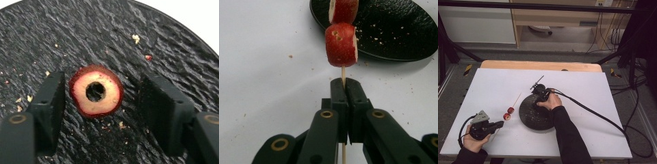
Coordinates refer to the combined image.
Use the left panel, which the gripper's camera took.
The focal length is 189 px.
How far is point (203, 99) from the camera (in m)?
0.107
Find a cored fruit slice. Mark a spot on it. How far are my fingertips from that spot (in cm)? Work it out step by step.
Where the fingertips would meet: pixel (101, 82), depth ≈ 11.2 cm
Cored fruit slice: pixel (96, 92), depth ≈ 10.5 cm
Ahead = object depth − fingertip depth = 10.5 − 11.2 = -0.7 cm
Right of the fingertips ≈ -0.3 cm
Down from the fingertips ≈ 0.5 cm
Distance = √(ahead² + right² + down²) = √((-0.7)² + (-0.3)² + 0.5²) = 0.9 cm
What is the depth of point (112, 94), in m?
0.101
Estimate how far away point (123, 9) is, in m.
0.115
